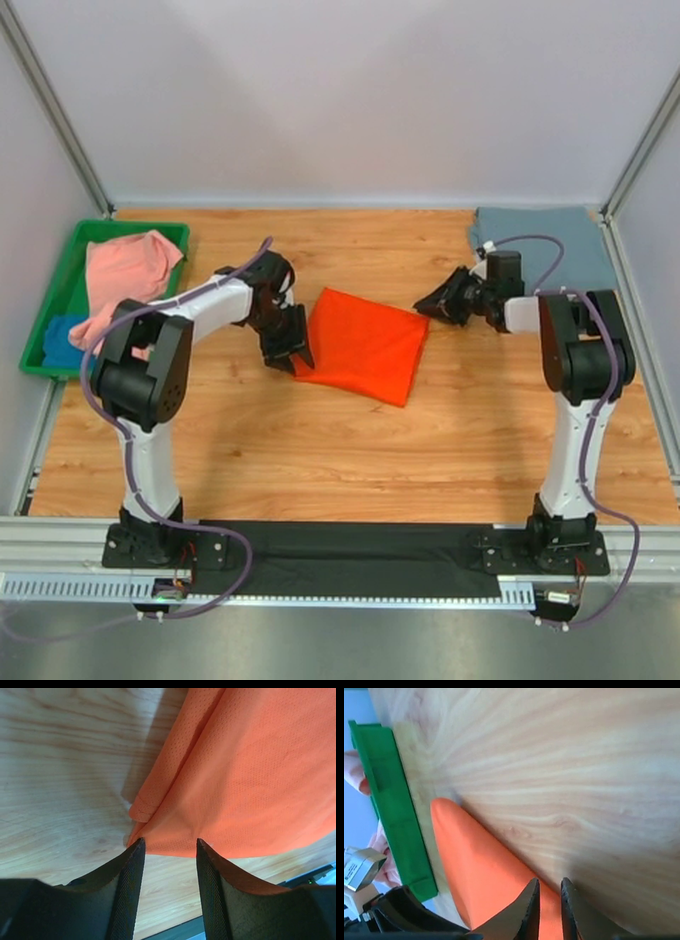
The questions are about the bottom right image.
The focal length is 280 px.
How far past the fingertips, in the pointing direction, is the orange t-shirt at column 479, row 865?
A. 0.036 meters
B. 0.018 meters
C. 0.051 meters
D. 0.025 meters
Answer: C.
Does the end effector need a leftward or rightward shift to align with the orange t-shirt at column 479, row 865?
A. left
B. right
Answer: A.
